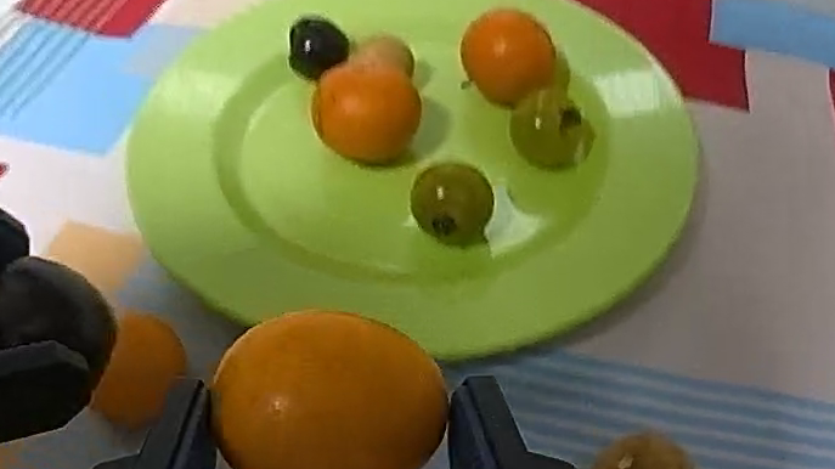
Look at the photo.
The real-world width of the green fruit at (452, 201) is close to 3 centimetres.
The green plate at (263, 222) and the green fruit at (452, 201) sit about 7 centimetres from each other.
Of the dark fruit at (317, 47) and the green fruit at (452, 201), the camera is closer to the green fruit.
